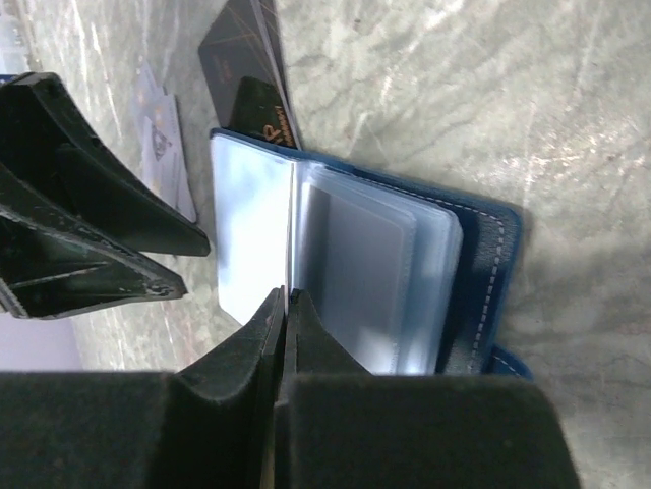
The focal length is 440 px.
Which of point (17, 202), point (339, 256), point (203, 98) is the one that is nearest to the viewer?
point (339, 256)

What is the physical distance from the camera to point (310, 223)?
170mm

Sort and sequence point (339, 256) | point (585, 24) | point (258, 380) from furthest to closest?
1. point (339, 256)
2. point (585, 24)
3. point (258, 380)

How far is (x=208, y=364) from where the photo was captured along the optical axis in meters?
0.083

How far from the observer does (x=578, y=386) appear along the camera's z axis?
0.377 ft

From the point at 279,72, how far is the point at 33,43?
0.513 meters

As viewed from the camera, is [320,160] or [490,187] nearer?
[490,187]

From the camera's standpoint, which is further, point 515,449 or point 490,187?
point 490,187

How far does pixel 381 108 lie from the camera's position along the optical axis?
143mm

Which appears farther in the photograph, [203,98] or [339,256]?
[203,98]

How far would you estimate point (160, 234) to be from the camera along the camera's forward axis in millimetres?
243

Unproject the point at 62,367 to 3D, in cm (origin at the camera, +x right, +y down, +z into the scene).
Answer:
(-46.6, 21.7, 75.7)

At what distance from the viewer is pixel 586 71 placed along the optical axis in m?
0.099

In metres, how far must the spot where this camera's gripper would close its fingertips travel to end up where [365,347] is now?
0.034

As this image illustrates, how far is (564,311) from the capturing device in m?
0.114

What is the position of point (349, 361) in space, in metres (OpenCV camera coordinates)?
(0.005, 0.023, 0.087)

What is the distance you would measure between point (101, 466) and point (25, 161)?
9.11 inches

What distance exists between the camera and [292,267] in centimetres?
18.2

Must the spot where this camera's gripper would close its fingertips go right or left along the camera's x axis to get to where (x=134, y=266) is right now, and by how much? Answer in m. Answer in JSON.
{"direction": "left", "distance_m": 0.080}

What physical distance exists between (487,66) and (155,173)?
24.0 centimetres

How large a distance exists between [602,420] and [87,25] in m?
0.418

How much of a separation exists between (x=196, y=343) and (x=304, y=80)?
0.692 feet

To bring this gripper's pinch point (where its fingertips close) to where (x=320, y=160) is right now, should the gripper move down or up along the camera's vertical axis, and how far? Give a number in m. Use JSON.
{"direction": "up", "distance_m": 0.049}

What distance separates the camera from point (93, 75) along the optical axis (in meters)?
0.367

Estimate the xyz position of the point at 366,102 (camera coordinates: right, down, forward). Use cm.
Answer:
(1.4, -4.7, 14.8)

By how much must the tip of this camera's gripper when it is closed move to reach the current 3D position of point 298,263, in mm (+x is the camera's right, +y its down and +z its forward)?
(1, -10, 32)

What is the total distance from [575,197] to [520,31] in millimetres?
42
